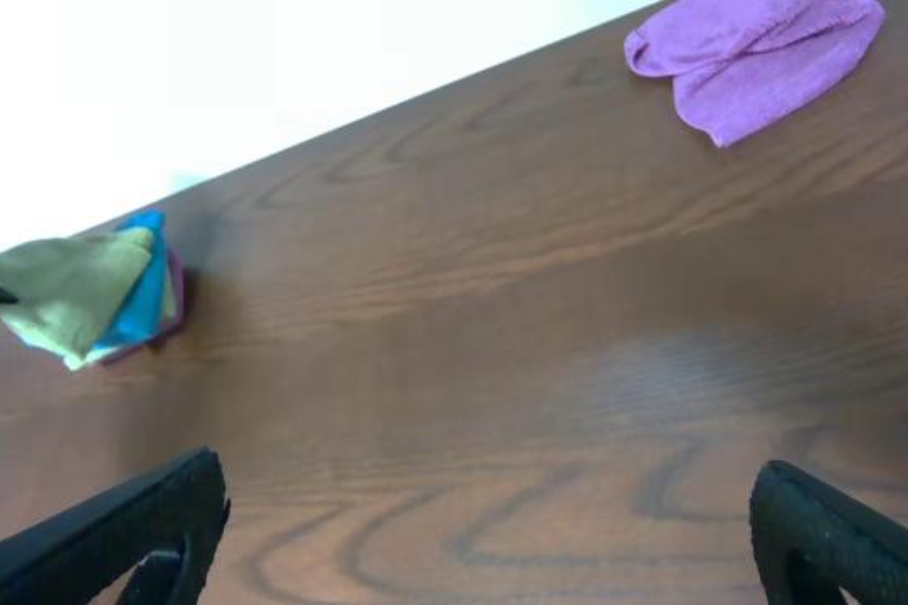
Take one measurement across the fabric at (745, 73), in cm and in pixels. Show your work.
Physical size ≈ 19.1 cm
Edges: (636, 73), (848, 73)
Apparent size = 848 - 636 = 212 px
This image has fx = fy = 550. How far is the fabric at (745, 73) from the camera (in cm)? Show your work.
Depth = focal length · physical size / apparent size = 550 · 19.1 / 212 = 49.6 cm
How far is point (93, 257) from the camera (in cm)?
62.5
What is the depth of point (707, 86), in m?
0.530
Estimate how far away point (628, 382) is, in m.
0.413
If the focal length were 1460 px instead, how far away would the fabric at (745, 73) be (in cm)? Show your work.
Depth = focal length · physical size / apparent size = 1460 · 19.1 / 212 = 131.5 cm
